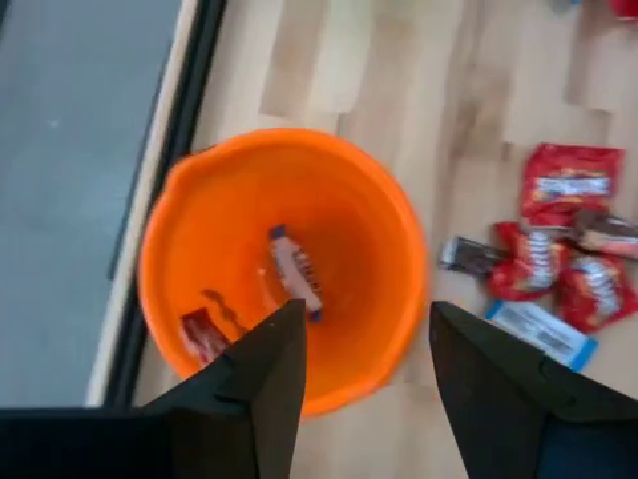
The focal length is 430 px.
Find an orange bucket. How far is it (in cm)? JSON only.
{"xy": [293, 178], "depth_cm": 30.0}
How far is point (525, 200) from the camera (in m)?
0.370
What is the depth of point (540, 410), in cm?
6.0
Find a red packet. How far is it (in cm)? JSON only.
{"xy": [570, 172], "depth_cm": 36.3}
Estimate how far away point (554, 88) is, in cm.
37.9
